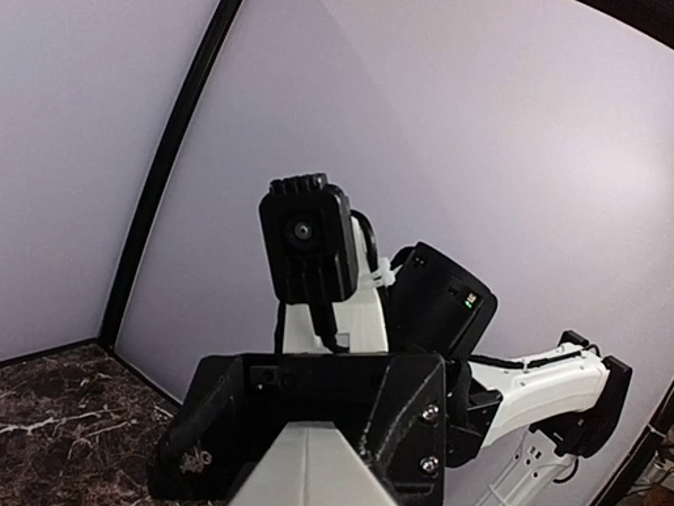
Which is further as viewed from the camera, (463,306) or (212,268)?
(212,268)

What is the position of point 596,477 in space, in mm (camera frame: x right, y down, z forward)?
(451, 384, 620)

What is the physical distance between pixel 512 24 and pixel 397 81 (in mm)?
220

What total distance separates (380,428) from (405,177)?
0.605m

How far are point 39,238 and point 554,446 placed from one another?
2.629 ft

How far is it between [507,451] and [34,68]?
91.6cm

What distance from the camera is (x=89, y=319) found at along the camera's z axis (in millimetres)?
832

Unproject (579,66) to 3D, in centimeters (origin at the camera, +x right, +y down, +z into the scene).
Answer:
(39.0, -29.2, 60.3)

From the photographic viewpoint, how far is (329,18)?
2.376ft

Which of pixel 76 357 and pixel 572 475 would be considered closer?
pixel 572 475

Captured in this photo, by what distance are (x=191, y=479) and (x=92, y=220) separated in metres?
0.727

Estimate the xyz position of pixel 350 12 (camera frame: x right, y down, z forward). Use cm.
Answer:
(2.9, -42.1, 71.2)

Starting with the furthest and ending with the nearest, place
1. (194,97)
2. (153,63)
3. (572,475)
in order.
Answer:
(194,97) > (153,63) > (572,475)

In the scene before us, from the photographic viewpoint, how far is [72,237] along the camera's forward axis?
2.312 feet

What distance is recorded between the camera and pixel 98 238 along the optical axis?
2.519 ft

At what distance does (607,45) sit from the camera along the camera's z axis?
22.97 inches

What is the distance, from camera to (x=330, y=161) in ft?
2.426

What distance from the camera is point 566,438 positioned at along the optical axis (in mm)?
424

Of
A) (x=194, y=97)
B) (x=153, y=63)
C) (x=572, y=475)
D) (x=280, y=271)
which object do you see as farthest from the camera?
(x=194, y=97)

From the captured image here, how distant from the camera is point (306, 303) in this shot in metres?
0.203

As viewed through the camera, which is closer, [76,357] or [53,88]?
[53,88]

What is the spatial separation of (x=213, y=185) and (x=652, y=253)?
76.8 cm

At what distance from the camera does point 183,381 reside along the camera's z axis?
2.808 ft
